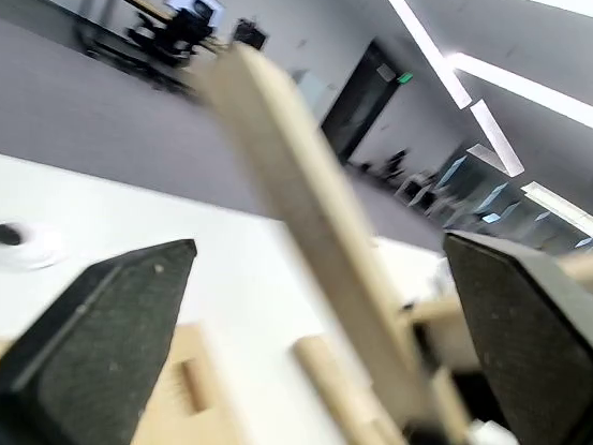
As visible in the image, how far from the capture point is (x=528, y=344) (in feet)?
0.203

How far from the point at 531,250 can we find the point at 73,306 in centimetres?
9.2

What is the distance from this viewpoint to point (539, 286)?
6.0cm

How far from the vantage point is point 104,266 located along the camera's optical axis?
66 mm

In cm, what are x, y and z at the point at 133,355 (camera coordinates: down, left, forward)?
(2.8, 3.4, 6.7)

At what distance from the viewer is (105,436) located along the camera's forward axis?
0.195 ft

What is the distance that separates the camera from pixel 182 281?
0.293 ft

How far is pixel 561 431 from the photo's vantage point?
5.2 centimetres

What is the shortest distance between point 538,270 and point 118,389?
0.086 metres

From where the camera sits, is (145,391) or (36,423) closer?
(36,423)

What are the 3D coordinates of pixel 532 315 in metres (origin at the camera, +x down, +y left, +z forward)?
(0.017, -0.044, 0.061)

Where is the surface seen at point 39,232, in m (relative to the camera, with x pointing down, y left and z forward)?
(0.010, 0.266, 0.334)

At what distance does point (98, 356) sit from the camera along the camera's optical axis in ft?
0.190

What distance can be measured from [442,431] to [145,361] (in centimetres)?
12.8

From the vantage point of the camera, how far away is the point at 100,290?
60 millimetres

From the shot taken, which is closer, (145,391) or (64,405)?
(64,405)

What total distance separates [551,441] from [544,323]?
20mm

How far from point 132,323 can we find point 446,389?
0.128 metres

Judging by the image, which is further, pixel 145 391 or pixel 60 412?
pixel 145 391

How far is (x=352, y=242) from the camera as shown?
122mm

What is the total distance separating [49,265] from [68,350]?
0.329m
